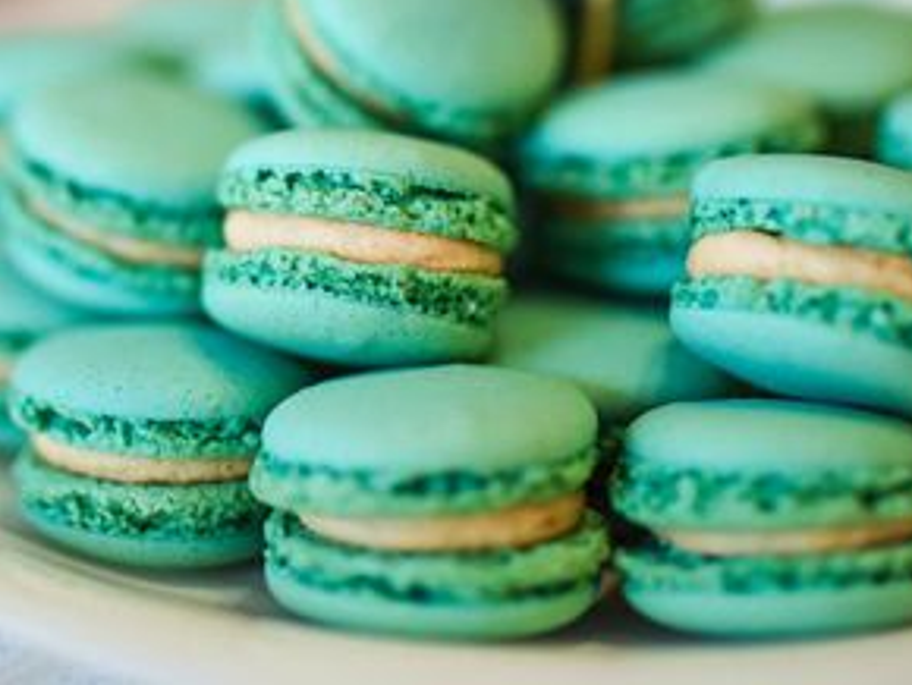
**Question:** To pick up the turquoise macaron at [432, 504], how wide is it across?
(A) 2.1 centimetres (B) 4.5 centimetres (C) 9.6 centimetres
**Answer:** (B) 4.5 centimetres

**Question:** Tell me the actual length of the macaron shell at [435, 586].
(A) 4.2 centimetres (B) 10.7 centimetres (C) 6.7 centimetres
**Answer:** (A) 4.2 centimetres

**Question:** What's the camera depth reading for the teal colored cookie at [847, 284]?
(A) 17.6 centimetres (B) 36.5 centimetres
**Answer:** (B) 36.5 centimetres

